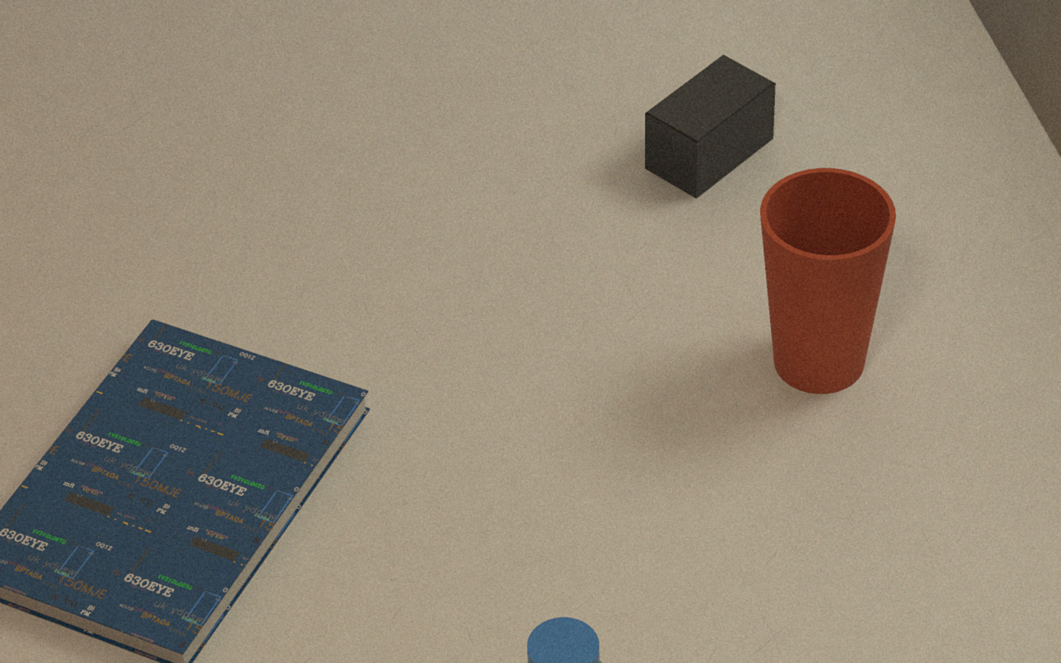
Q: Could you estimate how far the cup at (824,287) is from the camera? Tell me briefly.
A: 1.42 meters from the camera.
Q: Looking at this photo, what's the depth of the box at (709,126)? Answer in a sentence.
A: I'd say 1.56 meters.
Q: Camera distance of point (185,388)? Answer in a sentence.
A: It's about 1.48 meters away.
Q: From where this photo was taken, how far away is point (632,547)? Tell me briefly.
A: 1.41 meters or so.
Q: Can you tell how far point (1024,428) is from the camera? Tell me briefly.
A: 1.46 meters, roughly.
